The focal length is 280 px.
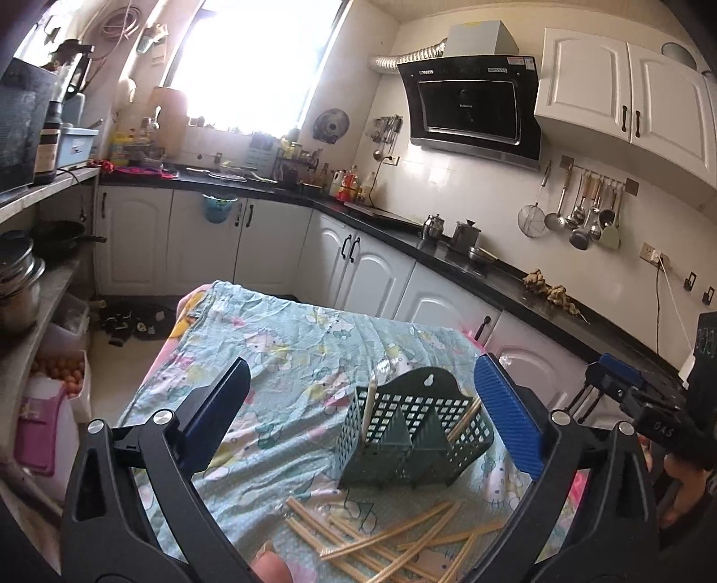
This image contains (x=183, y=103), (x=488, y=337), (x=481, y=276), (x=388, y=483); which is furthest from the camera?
(x=183, y=103)

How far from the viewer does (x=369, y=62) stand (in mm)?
1775

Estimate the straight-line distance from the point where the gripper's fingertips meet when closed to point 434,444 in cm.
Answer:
23.9

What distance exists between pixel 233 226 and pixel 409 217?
1.083 m

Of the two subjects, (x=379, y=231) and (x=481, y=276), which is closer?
(x=481, y=276)

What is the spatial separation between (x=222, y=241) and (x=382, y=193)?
3.811 ft

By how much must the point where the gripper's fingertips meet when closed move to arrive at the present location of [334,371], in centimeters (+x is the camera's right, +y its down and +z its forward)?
(-4.3, 12.3, 36.1)

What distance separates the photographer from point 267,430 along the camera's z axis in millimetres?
325

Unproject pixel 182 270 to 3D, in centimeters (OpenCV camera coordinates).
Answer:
(-94.0, -8.1, 126.3)

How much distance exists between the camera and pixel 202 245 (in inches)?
50.38

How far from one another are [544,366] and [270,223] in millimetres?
1444

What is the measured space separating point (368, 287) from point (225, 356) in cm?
87.0

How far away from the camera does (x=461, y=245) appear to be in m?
1.298

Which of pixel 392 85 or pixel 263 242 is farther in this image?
pixel 392 85

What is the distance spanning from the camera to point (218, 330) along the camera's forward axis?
0.486 metres

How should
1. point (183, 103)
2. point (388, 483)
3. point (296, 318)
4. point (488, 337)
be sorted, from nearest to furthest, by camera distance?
point (388, 483)
point (296, 318)
point (488, 337)
point (183, 103)

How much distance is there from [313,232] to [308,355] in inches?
46.63

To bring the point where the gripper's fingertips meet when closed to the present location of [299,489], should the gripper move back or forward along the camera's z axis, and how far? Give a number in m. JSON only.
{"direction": "forward", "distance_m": 0.126}

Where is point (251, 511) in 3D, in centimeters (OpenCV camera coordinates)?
(-11.5, 24.3, 20.6)

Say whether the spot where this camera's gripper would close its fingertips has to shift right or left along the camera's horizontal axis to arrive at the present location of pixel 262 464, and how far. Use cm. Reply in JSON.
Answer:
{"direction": "left", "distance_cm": 11.6}

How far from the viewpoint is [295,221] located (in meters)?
1.556

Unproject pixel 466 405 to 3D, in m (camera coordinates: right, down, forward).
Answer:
(0.149, 0.164, 0.336)

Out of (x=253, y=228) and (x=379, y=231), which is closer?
(x=379, y=231)

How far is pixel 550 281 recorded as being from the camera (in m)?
1.080

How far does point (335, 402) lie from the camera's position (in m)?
0.414

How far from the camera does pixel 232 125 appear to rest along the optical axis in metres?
1.551

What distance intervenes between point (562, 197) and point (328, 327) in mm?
1222
